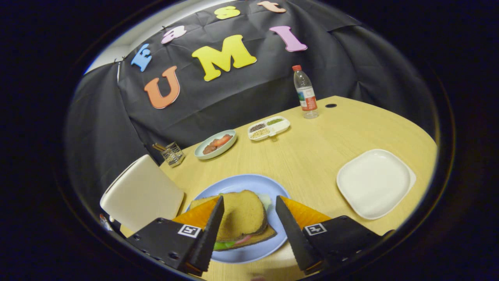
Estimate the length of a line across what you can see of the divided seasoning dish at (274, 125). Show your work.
Actual size ≈ 17.1 cm
Edges: (247, 135), (288, 120)
Apparent size = √((288 - 247)² + (135 - 120)²) = 44 px
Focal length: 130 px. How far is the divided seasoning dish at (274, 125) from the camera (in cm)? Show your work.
Depth = focal length × actual size / apparent size = 130 × 17.1 / 44 = 50.5 cm
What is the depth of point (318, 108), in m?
0.538
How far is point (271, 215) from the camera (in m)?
0.150
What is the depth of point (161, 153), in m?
0.468
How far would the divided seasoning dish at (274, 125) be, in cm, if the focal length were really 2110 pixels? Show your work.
Depth = focal length × actual size / apparent size = 2110 × 17.1 / 44 = 820.0 cm
